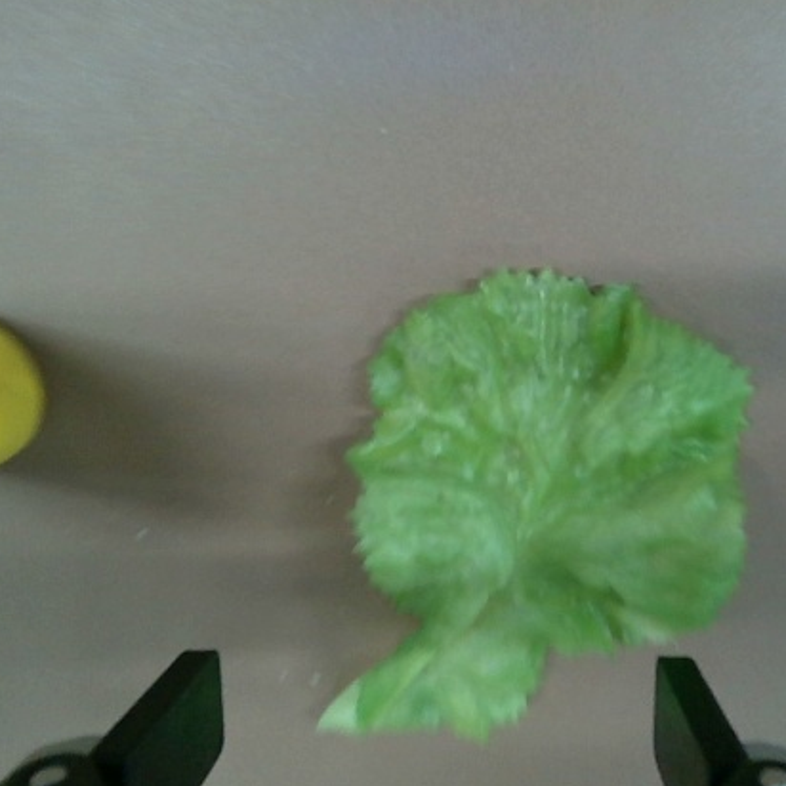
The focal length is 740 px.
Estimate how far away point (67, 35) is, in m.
0.187
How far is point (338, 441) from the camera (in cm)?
22.2
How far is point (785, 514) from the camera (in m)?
0.236
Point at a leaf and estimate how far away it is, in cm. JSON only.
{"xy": [546, 495], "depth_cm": 21.5}
